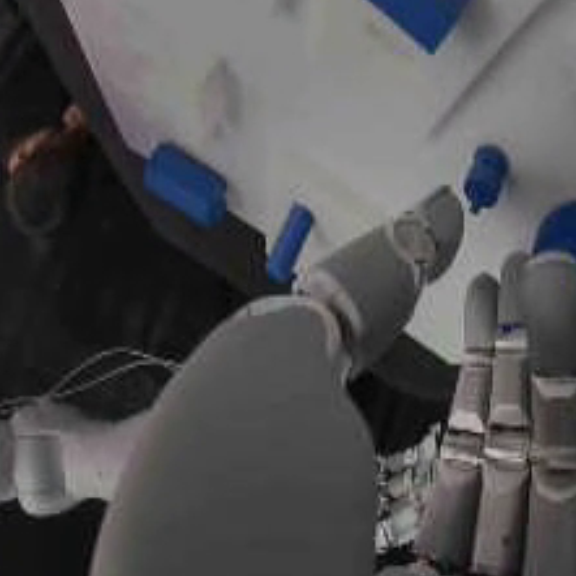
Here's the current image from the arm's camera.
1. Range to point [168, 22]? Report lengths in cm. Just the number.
15.4
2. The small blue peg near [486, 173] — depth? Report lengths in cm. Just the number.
10.6
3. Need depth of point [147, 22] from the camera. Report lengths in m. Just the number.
0.158
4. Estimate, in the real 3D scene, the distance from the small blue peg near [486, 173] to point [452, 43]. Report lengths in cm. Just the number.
3.9
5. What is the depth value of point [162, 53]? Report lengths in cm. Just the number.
17.7
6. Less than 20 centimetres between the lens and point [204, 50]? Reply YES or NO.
YES
